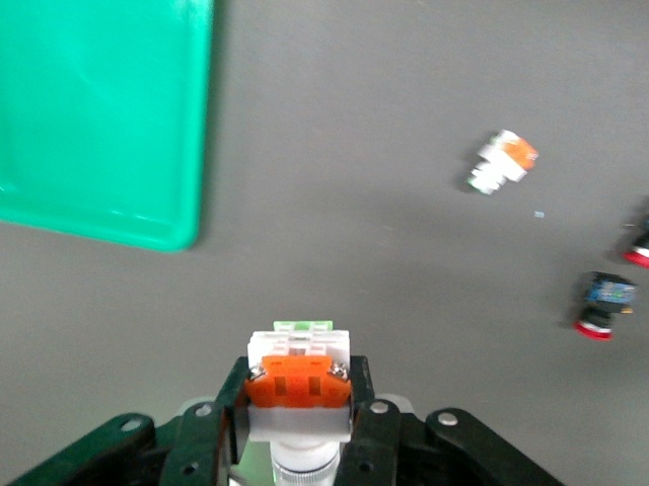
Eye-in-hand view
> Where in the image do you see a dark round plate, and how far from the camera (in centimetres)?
not found
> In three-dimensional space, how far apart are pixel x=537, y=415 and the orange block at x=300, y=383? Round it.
about 55 cm
